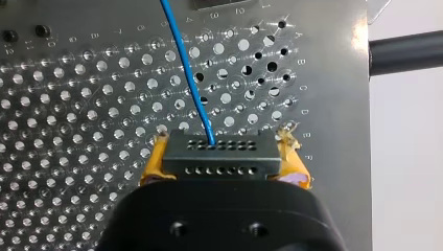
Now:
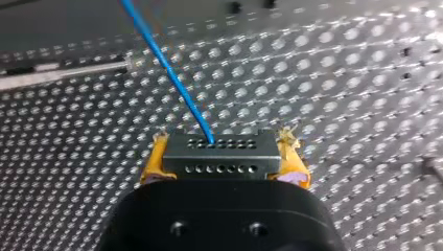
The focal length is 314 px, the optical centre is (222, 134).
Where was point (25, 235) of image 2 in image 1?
out of view
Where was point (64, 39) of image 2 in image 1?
out of view
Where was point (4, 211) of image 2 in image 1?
out of view
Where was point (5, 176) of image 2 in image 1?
out of view
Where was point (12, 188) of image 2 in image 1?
out of view
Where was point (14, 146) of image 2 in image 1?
out of view
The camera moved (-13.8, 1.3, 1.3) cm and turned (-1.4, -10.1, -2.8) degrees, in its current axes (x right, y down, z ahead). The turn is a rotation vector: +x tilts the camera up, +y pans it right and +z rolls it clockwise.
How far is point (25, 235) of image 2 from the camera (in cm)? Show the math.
Match in image 1: out of view, so can't triangulate
Depth by eye ≈ 48.8 cm
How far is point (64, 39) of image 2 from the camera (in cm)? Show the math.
Match in image 1: out of view, so can't triangulate
Depth by eye ≈ 36.3 cm
